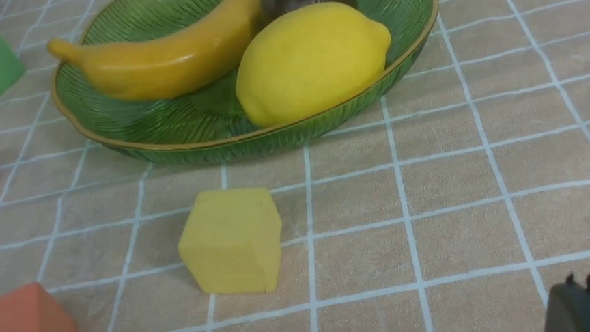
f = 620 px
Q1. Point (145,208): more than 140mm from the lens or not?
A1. yes

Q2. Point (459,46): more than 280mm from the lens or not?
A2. yes

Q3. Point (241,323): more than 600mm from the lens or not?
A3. no

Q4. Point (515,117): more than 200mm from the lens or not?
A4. yes

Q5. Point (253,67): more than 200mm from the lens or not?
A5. yes

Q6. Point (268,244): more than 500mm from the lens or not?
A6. no

